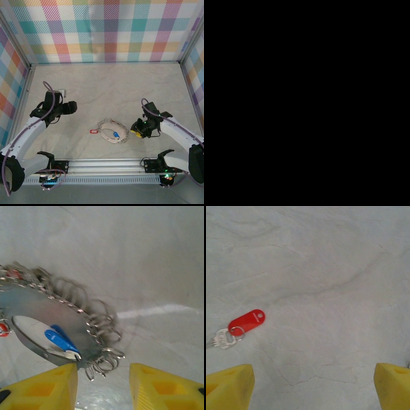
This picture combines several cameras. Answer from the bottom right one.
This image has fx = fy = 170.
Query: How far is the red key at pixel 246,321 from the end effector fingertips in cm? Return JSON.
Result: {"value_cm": 15.4}
